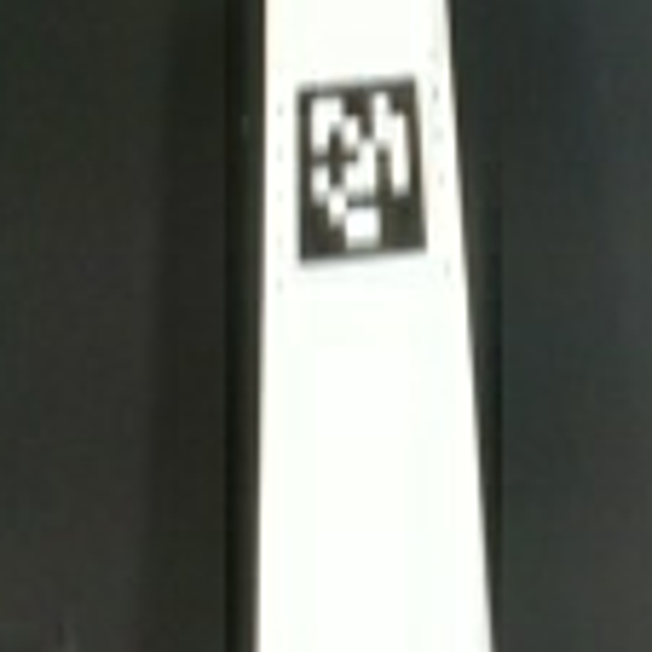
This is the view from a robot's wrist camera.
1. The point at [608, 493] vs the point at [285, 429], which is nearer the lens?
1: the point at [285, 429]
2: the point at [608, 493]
1
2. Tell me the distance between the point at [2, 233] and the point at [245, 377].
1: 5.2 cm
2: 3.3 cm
1
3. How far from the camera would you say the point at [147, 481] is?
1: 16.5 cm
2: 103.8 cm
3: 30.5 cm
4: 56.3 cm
1
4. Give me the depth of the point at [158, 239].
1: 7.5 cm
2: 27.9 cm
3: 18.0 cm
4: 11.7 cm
3
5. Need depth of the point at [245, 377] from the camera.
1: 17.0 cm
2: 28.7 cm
1
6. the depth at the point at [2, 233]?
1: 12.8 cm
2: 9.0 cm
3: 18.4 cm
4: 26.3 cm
3
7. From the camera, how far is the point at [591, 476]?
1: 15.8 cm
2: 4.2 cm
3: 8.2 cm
1
